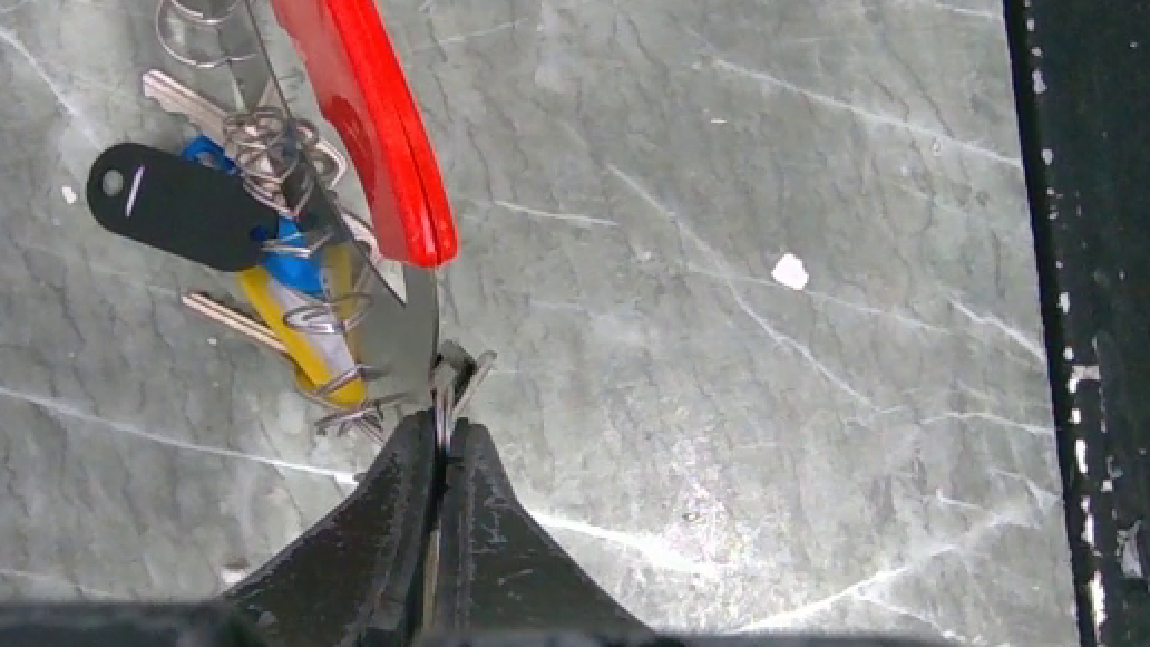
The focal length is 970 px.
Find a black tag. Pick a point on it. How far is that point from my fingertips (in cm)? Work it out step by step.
Where the fingertips would meet: at (450, 438), depth ≈ 14.9 cm
Black tag: at (168, 201), depth ≈ 22.4 cm
Ahead = object depth - fingertip depth = 22.4 - 14.9 = 7.5 cm
Right of the fingertips ≈ -6.9 cm
Down from the fingertips ≈ -4.6 cm
Straight-line distance = sqrt(ahead^2 + right^2 + down^2) = sqrt(7.5^2 + (-6.9)^2 + (-4.6)^2) = 11.2 cm
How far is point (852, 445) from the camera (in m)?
0.256
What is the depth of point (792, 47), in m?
0.255
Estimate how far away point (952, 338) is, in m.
0.260
